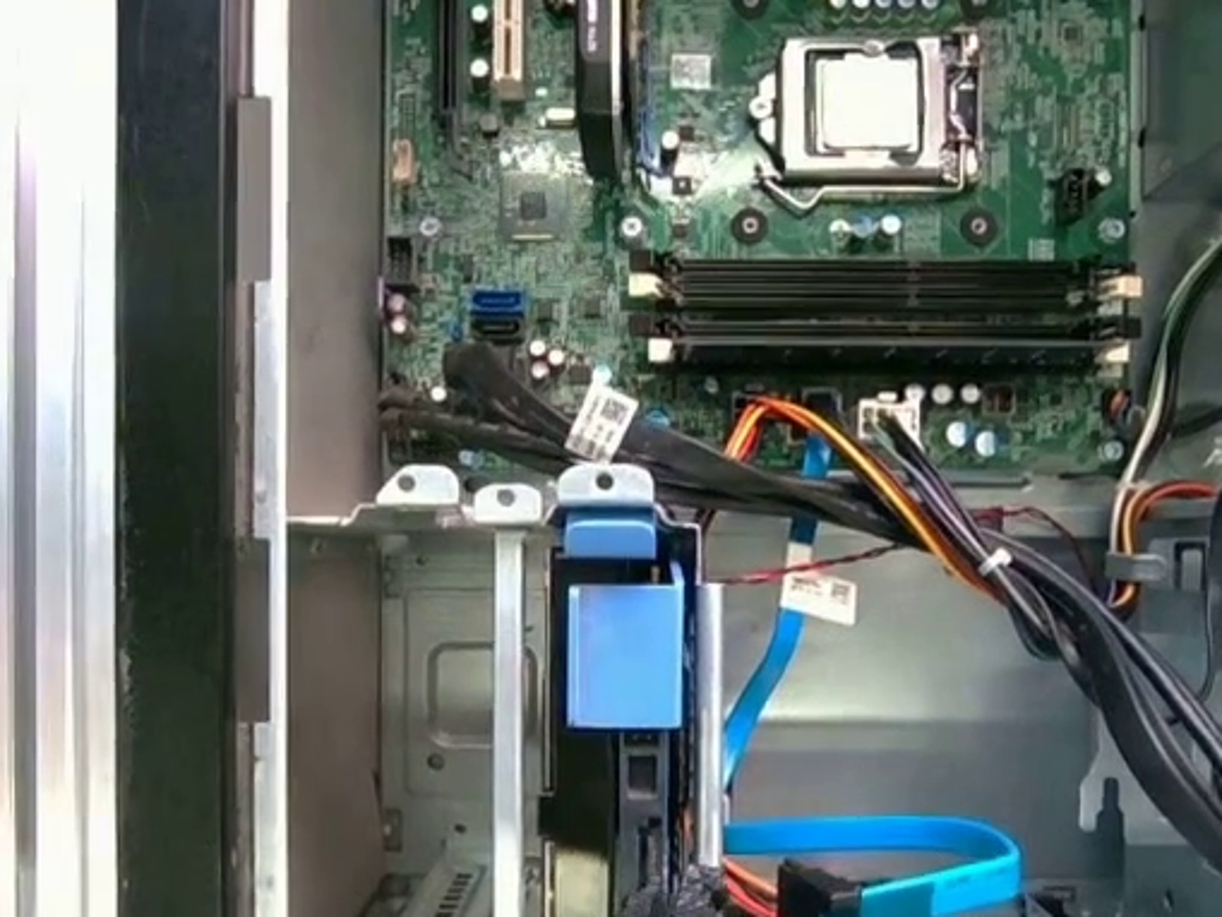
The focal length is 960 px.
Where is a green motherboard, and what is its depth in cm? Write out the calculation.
Position in the image: (498, 205)
Endpoints: (391, 217), (1130, 222)
Size in pixels = √((1130 - 391)² + (222 - 217)²) = 739 px
Real size ≈ 24.1 cm
Distance = focal length × real size / size in pixels = 960 × 24.1 / 739 = 31.3 cm
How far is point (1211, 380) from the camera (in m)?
0.32
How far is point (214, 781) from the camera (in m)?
0.16
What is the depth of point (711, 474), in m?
0.25
